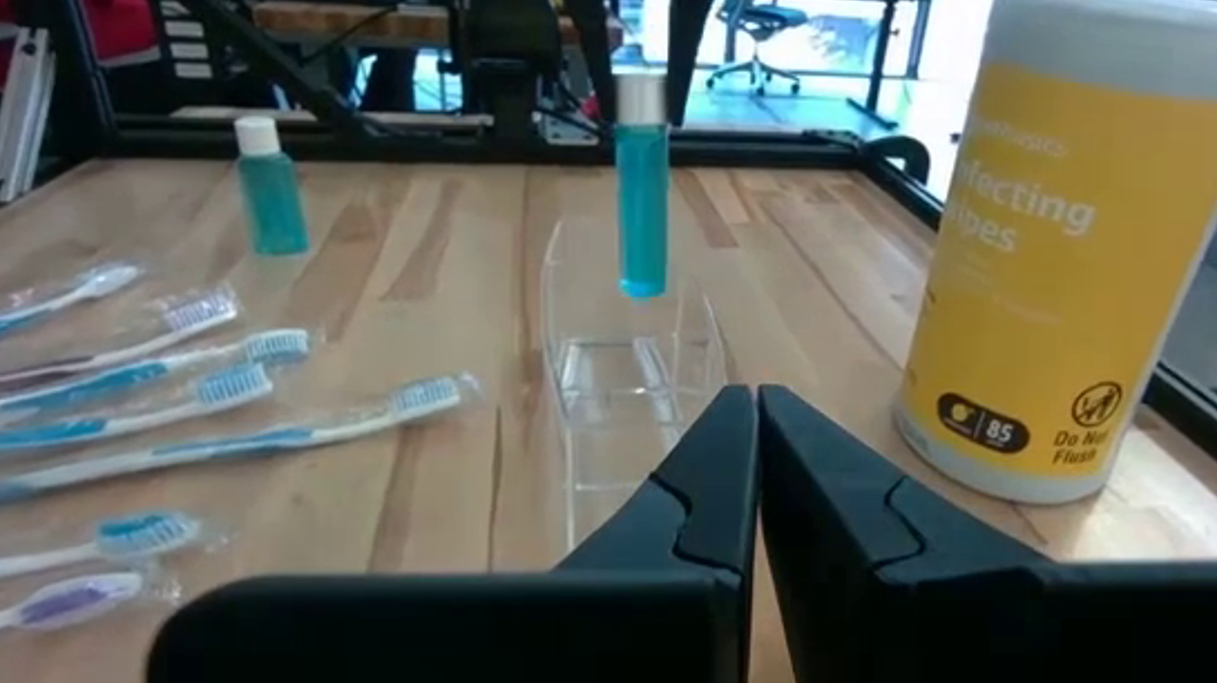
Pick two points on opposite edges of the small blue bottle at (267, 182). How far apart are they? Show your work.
Real span ~ 9.1 cm
Edges: (254, 117), (283, 252)
Span in pixels = sqrt((283 - 254)**2 + (252 - 117)**2) = 138 px
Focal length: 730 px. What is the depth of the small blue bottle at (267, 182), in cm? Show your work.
Depth = focal length * real span / span in pixels = 730 * 9.1 / 138 = 48.1 cm
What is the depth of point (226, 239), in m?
0.503
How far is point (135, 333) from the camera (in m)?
0.391
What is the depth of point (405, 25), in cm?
150.5
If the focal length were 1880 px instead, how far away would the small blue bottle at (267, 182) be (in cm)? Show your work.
Depth = focal length * real span / span in pixels = 1880 * 9.1 / 138 = 124.0 cm
